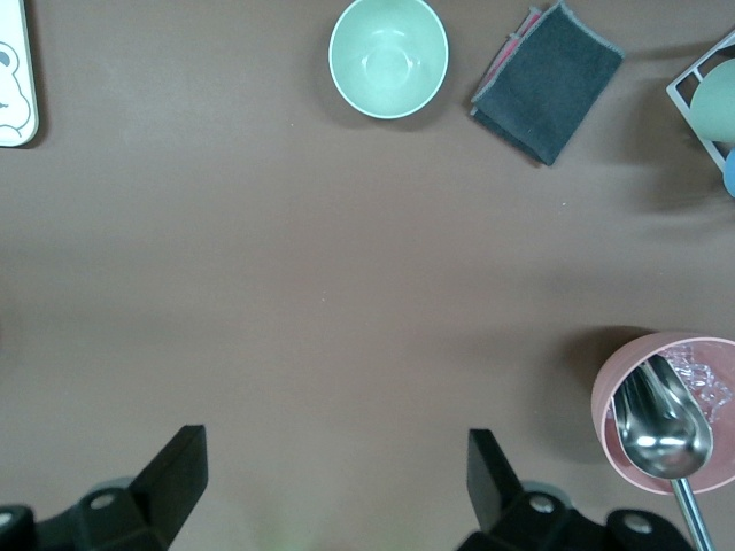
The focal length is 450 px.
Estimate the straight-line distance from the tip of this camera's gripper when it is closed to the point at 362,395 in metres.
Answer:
0.432

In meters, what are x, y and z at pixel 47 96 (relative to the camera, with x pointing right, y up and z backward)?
(-0.368, 0.206, -0.502)

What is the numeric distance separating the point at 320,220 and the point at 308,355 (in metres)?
0.174

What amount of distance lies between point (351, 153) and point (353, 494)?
0.461 metres

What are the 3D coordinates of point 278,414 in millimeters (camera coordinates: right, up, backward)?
(-123, -184, -593)

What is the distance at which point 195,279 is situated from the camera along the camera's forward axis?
1.806 feet

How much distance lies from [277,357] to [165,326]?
14.7 centimetres

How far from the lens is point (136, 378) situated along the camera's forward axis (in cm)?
58.3

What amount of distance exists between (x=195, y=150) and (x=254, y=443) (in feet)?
1.271

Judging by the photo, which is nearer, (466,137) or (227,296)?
(466,137)

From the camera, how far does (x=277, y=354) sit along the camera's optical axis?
57.3 centimetres

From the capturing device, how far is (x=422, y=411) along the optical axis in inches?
23.23

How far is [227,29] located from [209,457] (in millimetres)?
540

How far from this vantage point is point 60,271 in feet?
1.804

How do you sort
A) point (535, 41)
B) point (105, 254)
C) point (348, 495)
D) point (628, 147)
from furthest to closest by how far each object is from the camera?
point (348, 495)
point (105, 254)
point (628, 147)
point (535, 41)

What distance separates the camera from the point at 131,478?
618 mm

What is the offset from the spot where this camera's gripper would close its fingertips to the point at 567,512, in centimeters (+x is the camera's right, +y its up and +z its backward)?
(5.7, 0.5, 6.2)

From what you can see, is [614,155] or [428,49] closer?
[428,49]

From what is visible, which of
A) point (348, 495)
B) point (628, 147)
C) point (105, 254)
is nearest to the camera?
point (628, 147)

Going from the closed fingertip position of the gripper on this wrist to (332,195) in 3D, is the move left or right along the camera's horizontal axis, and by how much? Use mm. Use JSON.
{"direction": "left", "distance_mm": 34}

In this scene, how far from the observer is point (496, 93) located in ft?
1.558

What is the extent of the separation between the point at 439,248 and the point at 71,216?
0.447m

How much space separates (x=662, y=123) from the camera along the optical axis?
50.3 centimetres

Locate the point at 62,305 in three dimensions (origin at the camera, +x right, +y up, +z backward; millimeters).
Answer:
(-392, -36, -560)

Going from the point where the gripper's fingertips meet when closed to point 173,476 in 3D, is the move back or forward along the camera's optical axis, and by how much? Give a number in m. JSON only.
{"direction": "back", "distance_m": 0.039}

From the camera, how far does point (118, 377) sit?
22.94 inches
